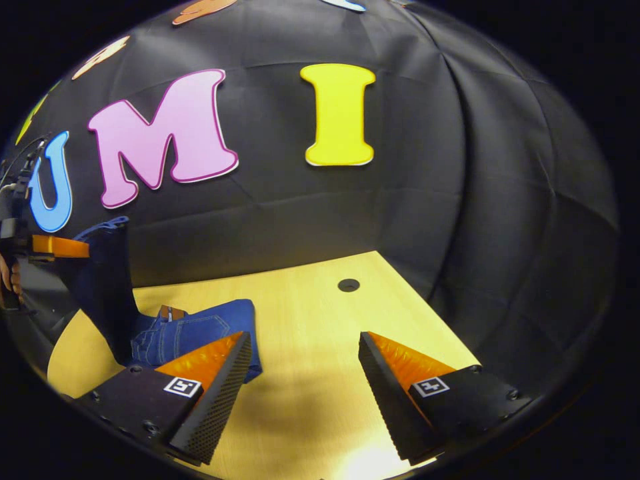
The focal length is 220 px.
Input: From the camera, how far is the wooden table at (302,373) (mm)? A rough figure will do. Leave out the unit.
Output: 287
Input: How far does the camera sit from point (263,192) (mm)? A rough figure will do. Leave out the unit.
Output: 449
Input: Q: distance between point (165,167) and the wooden table at (302,373) (mm)? A rough figure will do. Leave out the unit.
Output: 533
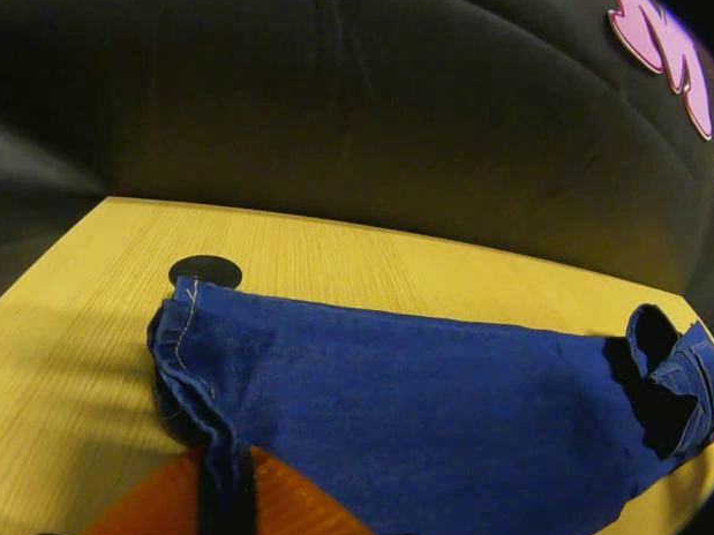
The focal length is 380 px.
Input: From the camera, how far is point (309,29) (mm)? A rough figure will do. Leave out the unit.
Output: 202
Input: How far does the camera sit from the jeans at (416,421) (mm)? A rough figure will do. Leave out the unit.
Output: 177
Input: Q: distance between point (309,29) and the jeans at (416,421) (mm)? A rough figure will do. Leave out the unit.
Output: 276
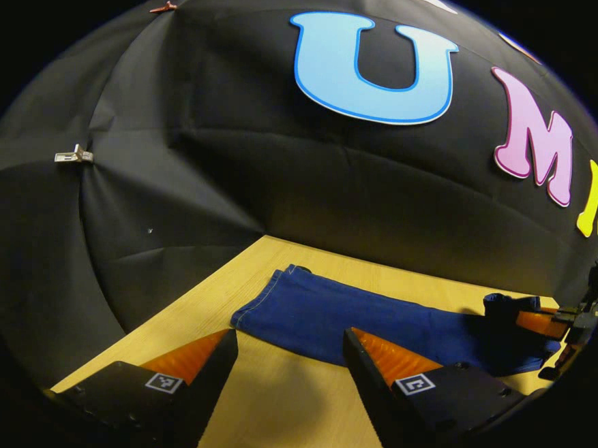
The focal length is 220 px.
Input: From the camera, how far is the black cloth wall at (164,190) (mm)? A rough figure will do. Leave out the unit.
Output: 448
Input: How far does the camera sit from the jeans at (335,316) (mm)? A rough figure will do. Leave out the unit.
Output: 310
Input: Q: distance between point (191,280) and point (337,251) (mm)? A rough figure will do. Leave out the unit.
Output: 381
